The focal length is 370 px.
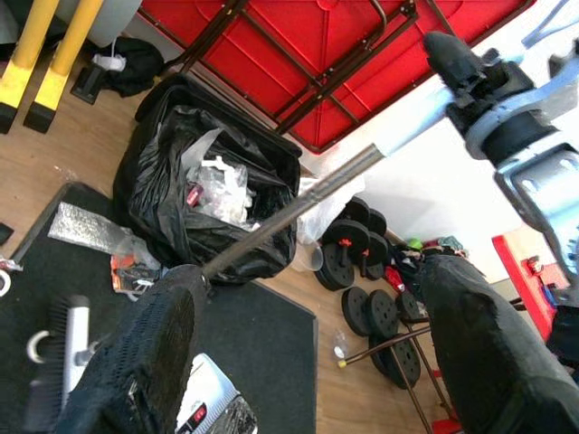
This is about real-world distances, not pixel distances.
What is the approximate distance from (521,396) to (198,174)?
102.2cm

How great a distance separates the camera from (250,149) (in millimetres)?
1101

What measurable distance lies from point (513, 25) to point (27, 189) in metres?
1.455

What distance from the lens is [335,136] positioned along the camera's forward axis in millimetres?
1489

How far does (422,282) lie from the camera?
10.3cm

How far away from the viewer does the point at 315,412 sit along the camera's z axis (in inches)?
46.55

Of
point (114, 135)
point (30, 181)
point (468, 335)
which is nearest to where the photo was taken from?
point (468, 335)

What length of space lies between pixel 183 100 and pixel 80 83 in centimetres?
33.3

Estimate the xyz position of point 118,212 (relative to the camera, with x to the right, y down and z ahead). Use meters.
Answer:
(-0.445, -0.004, 0.925)

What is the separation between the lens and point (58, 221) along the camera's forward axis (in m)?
0.840

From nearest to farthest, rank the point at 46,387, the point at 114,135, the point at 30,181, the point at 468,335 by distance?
1. the point at 468,335
2. the point at 46,387
3. the point at 30,181
4. the point at 114,135

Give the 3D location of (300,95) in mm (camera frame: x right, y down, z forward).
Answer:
(26, -430, 1330)

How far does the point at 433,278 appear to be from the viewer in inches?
3.83

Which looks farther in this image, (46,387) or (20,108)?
(20,108)

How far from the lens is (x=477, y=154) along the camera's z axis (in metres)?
0.321

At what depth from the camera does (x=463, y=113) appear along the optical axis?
315 millimetres

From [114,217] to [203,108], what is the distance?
37.7 cm

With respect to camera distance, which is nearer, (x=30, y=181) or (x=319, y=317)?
(x=30, y=181)

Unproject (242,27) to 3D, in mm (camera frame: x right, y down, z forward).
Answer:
(-162, -586, 1151)

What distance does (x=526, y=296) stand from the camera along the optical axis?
0.951 metres

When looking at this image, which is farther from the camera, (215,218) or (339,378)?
(339,378)

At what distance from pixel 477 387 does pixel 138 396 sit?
65 millimetres

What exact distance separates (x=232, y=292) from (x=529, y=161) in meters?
0.989
